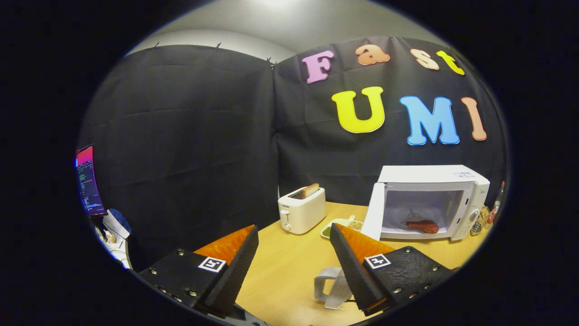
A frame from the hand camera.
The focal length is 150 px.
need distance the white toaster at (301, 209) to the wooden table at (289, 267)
As the crow flies, the white toaster at (301, 209) to the wooden table at (289, 267) is 226 millimetres.
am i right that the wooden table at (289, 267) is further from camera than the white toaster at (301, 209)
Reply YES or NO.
NO
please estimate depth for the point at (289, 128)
The distance between the lens and the point at (289, 128) is 961 millimetres.
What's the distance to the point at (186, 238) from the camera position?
From the viewpoint of this photo, the point at (186, 238) is 551 millimetres away.
